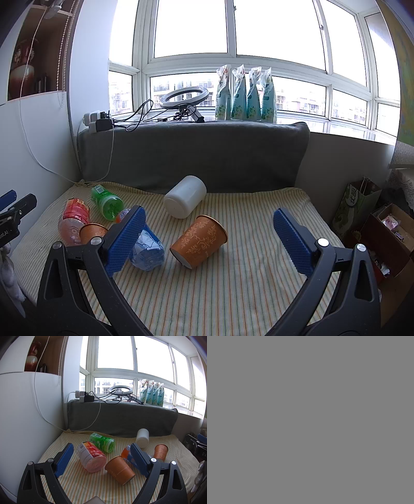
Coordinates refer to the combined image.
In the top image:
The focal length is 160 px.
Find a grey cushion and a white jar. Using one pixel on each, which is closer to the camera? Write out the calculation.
Grey cushion: at (193, 155), depth: about 46.0 cm
White jar: at (185, 196), depth: about 34.1 cm
Comparison: 34.1 < 46.0
Answer: white jar
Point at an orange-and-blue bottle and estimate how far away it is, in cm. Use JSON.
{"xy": [144, 245], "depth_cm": 20.7}
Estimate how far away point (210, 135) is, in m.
0.44
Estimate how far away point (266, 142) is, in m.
0.44
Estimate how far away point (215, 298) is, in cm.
17.3
